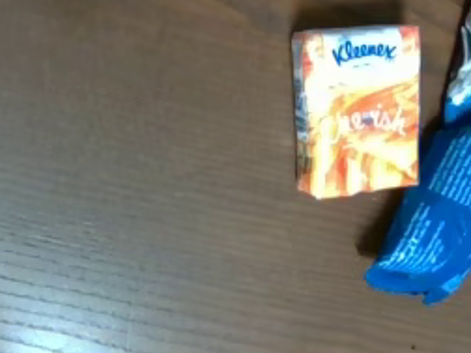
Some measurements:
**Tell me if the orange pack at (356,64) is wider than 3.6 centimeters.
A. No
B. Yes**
B

